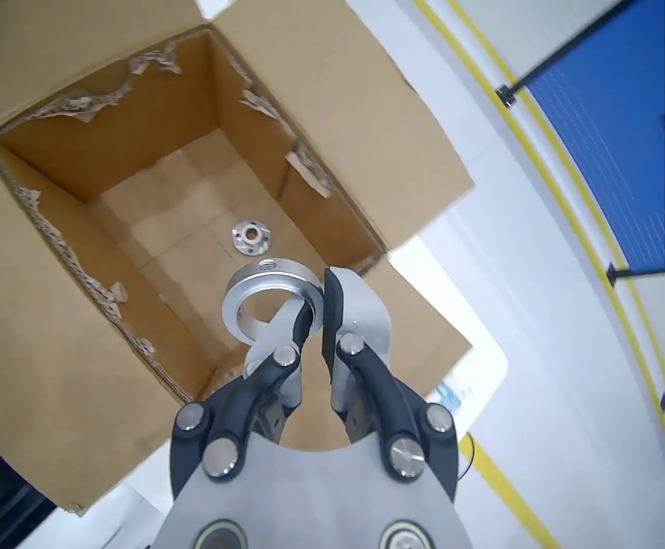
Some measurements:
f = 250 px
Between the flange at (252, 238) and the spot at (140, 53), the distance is 231 mm.
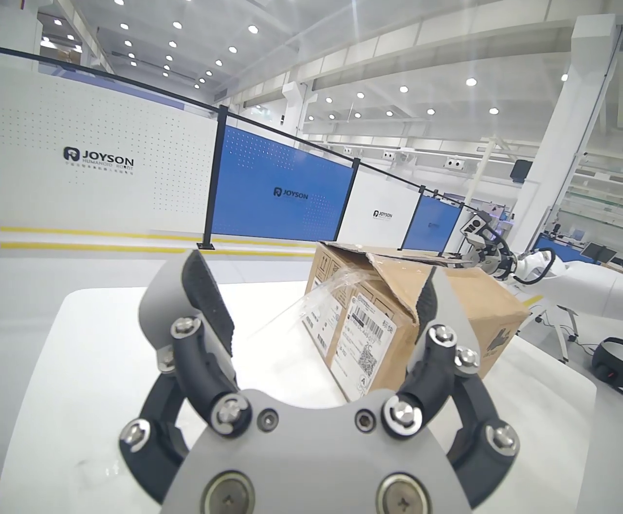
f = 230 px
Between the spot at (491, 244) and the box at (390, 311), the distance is 362 mm.
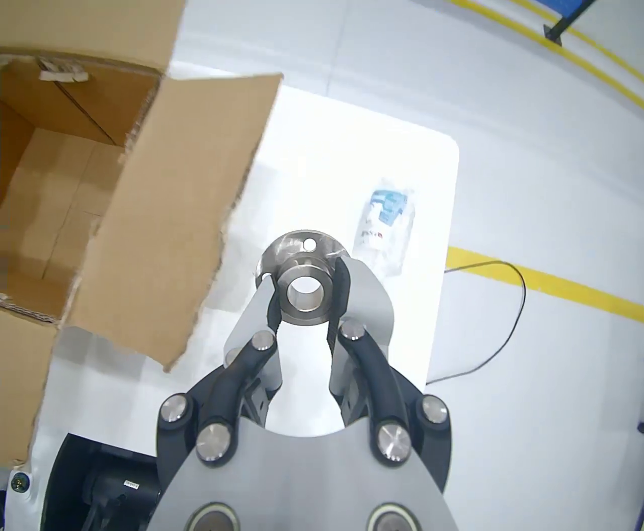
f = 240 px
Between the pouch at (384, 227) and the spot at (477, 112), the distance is 1406 mm.
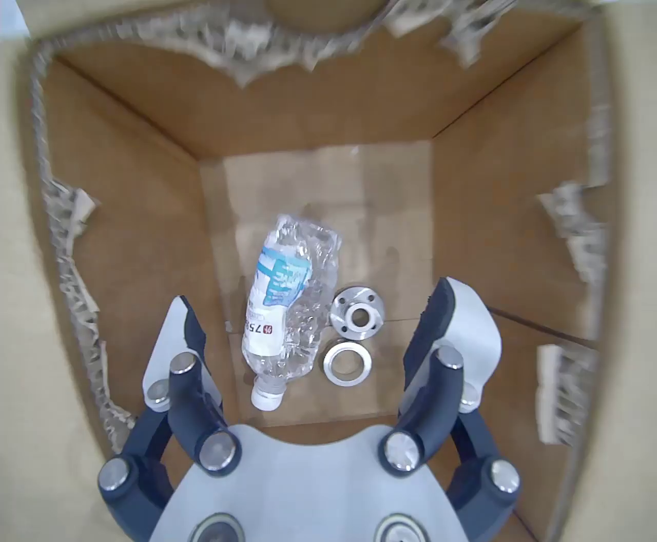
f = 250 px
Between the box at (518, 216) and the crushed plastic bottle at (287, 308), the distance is 168 mm.
